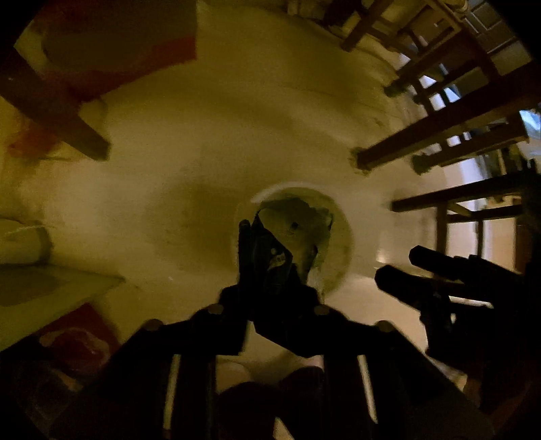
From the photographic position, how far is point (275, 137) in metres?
0.464

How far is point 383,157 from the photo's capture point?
436 millimetres

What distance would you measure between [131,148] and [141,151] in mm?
32

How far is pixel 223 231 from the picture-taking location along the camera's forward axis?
1.395ft

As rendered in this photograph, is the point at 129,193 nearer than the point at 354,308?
Yes

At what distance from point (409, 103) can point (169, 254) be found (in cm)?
97.0

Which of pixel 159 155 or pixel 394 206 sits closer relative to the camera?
pixel 159 155

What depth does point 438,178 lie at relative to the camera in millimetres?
595

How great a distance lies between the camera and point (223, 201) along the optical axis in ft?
1.411

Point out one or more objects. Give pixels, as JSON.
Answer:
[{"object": "dark crumpled wrapper", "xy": [274, 252]}]

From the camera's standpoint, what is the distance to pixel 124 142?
0.389 metres

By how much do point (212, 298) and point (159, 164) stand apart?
12.45 inches

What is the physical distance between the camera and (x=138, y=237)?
384 millimetres

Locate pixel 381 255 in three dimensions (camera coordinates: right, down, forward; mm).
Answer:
(299, 101, 499)

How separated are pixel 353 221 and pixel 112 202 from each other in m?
0.579

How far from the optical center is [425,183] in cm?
57.0

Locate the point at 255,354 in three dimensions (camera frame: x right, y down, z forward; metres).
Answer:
(-0.037, 0.320, 0.411)

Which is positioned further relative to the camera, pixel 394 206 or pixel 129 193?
pixel 394 206
